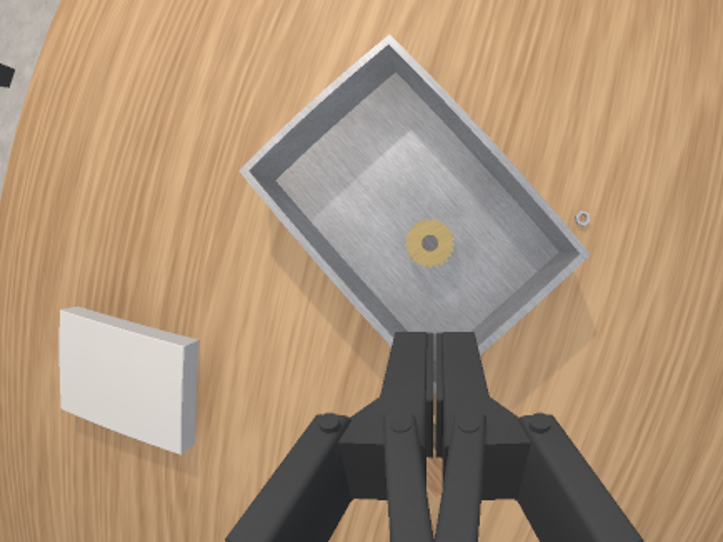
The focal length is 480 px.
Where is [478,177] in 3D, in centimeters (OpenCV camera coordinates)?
(8.2, -6.6, 32.8)

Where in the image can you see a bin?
[400,177]

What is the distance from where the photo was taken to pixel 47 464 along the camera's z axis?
416mm

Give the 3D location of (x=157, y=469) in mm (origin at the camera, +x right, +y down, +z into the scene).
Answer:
(-189, 178, 390)

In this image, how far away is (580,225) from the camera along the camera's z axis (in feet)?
1.05

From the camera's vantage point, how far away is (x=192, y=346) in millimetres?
360

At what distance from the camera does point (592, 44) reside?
12.18 inches

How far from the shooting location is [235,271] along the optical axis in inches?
14.31

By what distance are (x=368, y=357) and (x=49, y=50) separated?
16.99 inches

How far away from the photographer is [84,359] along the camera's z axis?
1.194 feet

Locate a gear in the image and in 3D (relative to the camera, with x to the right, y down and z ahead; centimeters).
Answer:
(420,250), at (3.9, -1.3, 31.5)

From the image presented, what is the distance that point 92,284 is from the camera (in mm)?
387

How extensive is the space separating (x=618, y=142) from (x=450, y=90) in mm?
132

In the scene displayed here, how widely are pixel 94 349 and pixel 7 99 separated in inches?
65.23

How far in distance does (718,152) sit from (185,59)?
441 mm

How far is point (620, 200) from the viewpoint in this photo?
0.32 m

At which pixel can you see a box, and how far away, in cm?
[129,377], 35.7 cm
